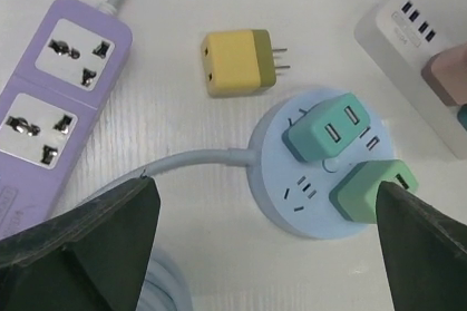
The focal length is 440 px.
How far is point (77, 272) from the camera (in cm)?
9.2
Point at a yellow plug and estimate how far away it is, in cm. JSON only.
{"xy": [239, 62], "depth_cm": 29.4}
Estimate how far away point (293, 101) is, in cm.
30.5
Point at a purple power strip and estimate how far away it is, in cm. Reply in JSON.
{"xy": [19, 163], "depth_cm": 23.5}
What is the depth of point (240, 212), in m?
0.31
